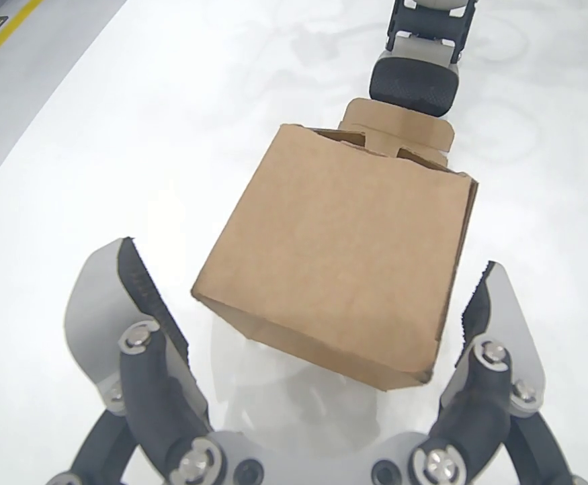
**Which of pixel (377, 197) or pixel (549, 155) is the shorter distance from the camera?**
Pixel (377, 197)

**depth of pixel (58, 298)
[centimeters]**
19.8 centimeters

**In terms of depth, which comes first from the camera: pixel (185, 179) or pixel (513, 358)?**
Pixel (513, 358)

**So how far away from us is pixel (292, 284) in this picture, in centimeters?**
10.7 centimeters

